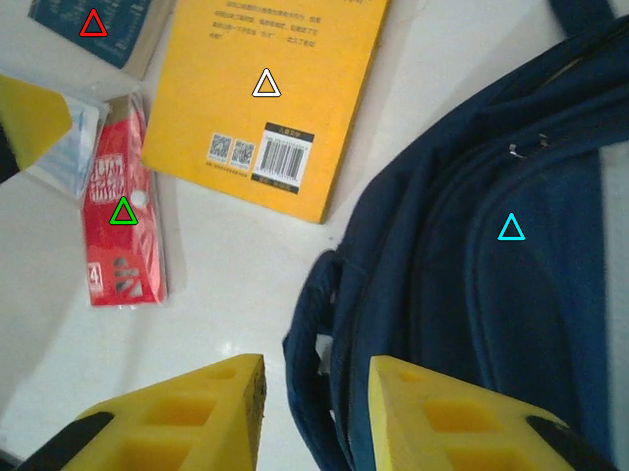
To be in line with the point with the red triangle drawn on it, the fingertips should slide 17 centimeters to the left.
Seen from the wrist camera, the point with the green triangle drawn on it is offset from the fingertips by 15 centimeters to the left.
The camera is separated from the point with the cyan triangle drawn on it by 15 centimeters.
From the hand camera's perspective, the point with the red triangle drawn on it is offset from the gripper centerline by 9 centimeters up.
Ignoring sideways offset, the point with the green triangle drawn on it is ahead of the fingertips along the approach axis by 20 centimeters.
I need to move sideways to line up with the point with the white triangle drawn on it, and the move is 3 centimeters to the left.
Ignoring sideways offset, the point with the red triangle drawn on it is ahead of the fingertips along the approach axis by 26 centimeters.
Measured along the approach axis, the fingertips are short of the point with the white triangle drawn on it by 19 centimeters.
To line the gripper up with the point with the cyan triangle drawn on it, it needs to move 7 centimeters to the right.
